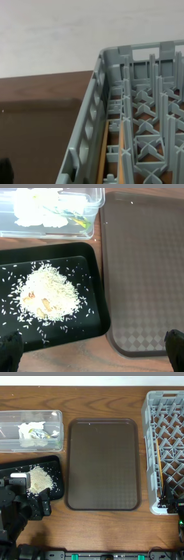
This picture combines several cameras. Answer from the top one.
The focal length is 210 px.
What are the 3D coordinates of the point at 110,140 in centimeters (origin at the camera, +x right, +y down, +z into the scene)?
(3.2, 8.1, 34.3)

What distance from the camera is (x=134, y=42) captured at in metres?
0.58

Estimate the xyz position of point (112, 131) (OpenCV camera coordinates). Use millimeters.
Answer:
(36, 70, 358)

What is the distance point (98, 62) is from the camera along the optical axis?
40.7 cm

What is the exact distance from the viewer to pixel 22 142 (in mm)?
390

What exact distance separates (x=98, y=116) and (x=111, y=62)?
0.629 feet

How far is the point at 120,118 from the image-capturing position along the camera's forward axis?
1.223 ft

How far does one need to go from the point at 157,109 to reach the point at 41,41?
412mm

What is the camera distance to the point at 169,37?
558mm

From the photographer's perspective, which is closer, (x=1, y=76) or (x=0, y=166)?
(x=0, y=166)

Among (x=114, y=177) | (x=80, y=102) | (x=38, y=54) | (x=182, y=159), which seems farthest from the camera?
(x=38, y=54)

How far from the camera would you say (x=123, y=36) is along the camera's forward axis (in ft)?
1.90

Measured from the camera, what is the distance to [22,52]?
648 mm

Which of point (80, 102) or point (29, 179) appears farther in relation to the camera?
point (80, 102)

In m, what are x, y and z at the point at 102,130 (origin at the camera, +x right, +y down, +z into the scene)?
(0.018, 0.062, 0.337)

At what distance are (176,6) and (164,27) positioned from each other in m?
0.06

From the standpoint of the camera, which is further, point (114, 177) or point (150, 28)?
point (150, 28)

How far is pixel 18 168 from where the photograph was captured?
1.100ft

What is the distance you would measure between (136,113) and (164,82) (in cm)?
13.1

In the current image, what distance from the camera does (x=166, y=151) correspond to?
0.26 meters

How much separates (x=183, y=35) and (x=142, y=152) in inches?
15.57

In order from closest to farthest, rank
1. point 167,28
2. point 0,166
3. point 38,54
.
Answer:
1. point 0,166
2. point 167,28
3. point 38,54

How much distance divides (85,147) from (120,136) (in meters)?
0.08
